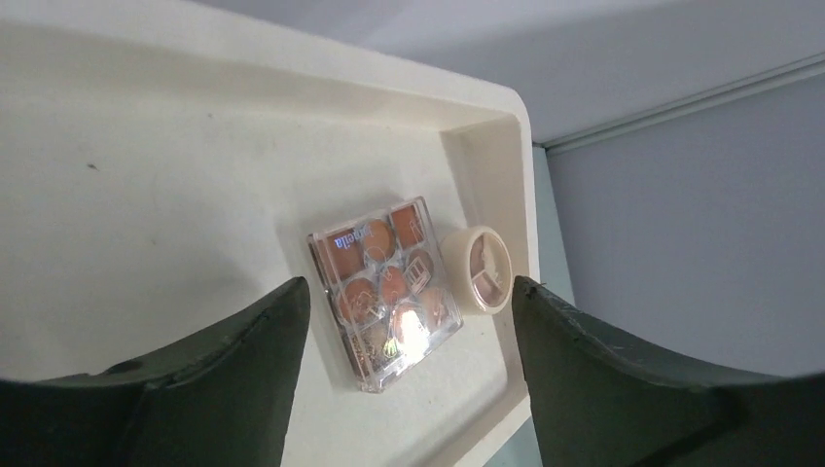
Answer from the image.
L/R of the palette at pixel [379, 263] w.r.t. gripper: left
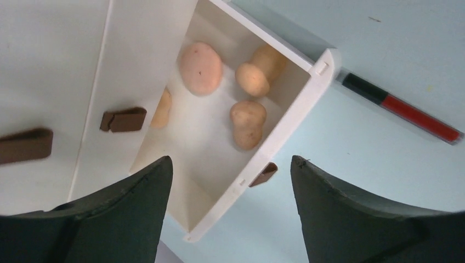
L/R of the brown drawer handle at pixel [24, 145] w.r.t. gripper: left
